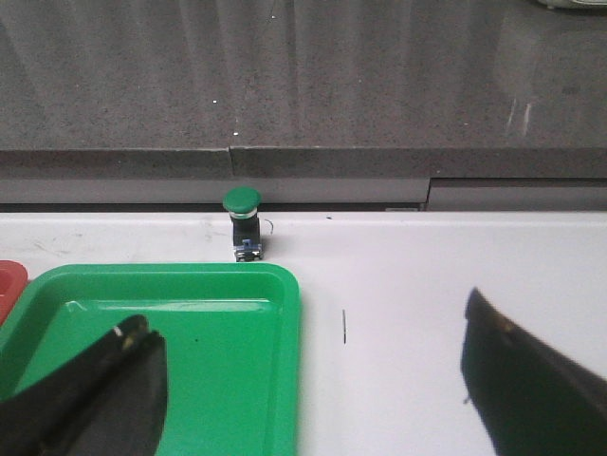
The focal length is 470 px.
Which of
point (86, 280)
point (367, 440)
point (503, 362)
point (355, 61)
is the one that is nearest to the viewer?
point (503, 362)

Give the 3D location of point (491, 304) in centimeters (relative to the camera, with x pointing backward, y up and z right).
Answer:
(-45.3, -8.4, 18.5)

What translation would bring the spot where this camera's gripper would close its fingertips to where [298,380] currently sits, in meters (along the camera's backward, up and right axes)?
(-0.283, -0.107, -0.005)

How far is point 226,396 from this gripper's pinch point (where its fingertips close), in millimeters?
302

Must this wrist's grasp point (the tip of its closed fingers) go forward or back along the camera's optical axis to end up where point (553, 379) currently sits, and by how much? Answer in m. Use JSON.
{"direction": "back", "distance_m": 0.037}

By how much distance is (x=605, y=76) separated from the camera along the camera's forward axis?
61.5 centimetres

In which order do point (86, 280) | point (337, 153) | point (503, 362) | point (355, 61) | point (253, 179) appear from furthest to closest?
point (355, 61) → point (253, 179) → point (337, 153) → point (86, 280) → point (503, 362)

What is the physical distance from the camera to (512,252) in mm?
505

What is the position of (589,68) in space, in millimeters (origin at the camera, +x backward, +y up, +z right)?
(-635, 199, 389)

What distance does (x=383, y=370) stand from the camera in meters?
0.404

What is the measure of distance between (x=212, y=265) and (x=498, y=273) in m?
0.291

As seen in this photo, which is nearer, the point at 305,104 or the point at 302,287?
the point at 302,287

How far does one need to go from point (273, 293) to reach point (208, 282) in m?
0.065

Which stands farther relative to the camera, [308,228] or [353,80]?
[353,80]

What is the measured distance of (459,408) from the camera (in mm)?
378

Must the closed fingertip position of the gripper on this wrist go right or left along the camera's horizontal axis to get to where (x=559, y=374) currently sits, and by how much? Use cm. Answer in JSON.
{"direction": "right", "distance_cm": 4.1}

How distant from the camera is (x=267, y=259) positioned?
0.508 meters

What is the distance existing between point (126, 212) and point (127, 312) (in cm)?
16.6

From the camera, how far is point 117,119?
0.563 m

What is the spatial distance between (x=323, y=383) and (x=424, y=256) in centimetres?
18.5

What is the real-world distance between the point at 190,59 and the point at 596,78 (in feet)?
1.825

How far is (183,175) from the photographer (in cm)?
53.4

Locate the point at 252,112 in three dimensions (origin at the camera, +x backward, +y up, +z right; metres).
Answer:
(-0.568, 0.127, -0.058)

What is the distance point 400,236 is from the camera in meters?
0.531

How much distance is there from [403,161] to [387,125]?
0.051 m

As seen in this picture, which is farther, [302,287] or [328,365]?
[302,287]

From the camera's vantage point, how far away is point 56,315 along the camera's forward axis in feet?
1.489
